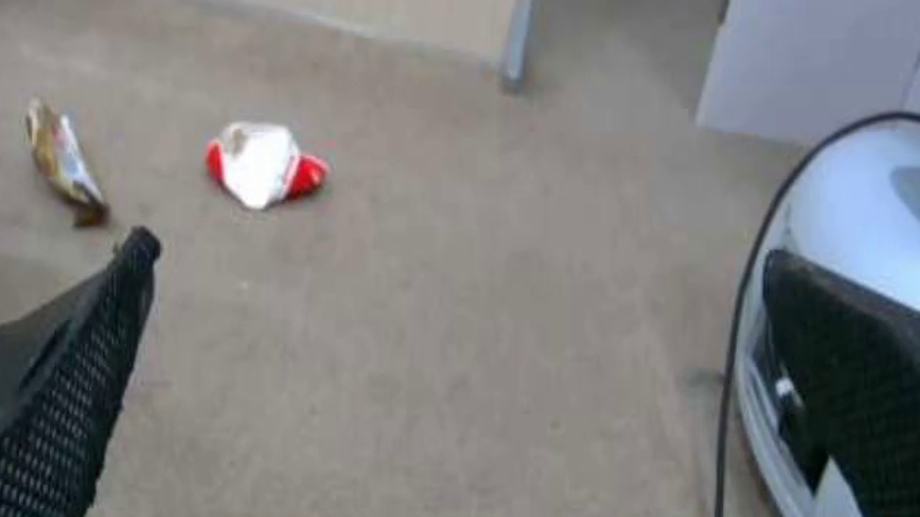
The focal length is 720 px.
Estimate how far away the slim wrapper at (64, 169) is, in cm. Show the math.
True span ≈ 16.8 cm
Opposite edges: (35, 100), (88, 225)
Span in pixels = √((88 − 35)² + (225 − 100)²) = 136 px
Depth = focal length × true span ÷ span in pixels = 720 × 16.8 ÷ 136 = 88.9 cm
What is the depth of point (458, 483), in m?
0.64
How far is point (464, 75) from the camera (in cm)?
145.0
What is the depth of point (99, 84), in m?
1.13
